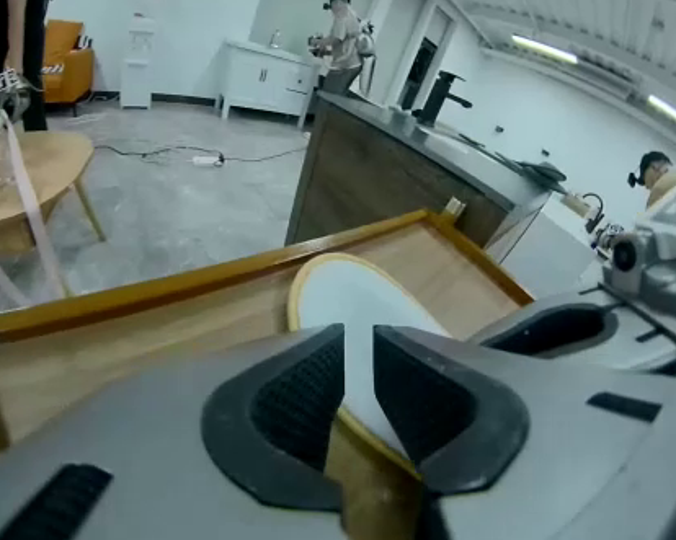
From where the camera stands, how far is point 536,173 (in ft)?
1.909

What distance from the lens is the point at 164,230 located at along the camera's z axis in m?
0.973

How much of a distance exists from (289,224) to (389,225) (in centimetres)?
50.6

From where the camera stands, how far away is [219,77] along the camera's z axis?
2.005m

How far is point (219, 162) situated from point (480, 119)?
504.1 centimetres

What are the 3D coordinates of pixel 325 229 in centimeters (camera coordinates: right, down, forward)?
(-3.0, -9.6, 58.1)

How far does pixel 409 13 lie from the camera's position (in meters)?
2.330

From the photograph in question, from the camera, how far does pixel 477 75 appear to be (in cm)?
354.0

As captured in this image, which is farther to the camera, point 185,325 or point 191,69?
point 191,69

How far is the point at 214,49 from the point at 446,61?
3.833m

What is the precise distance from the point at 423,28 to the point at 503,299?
177.38 inches

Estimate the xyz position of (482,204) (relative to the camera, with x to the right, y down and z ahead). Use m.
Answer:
(0.190, -0.079, 0.285)

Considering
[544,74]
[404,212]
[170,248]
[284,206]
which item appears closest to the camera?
[404,212]

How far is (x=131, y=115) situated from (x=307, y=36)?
84.94 inches

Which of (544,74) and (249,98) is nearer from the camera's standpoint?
(249,98)

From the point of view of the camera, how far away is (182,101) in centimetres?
201.2

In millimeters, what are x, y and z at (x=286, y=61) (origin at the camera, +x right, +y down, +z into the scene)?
(-565, -2049, 1883)

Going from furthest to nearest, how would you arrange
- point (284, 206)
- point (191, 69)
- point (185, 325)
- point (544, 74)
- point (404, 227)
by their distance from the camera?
point (544, 74) > point (191, 69) > point (284, 206) > point (404, 227) > point (185, 325)

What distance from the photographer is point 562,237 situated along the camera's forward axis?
1110 mm

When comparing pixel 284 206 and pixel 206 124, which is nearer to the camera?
pixel 284 206

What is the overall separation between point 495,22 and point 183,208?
485.7cm

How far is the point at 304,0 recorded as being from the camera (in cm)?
171.8

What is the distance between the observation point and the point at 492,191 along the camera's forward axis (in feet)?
0.869
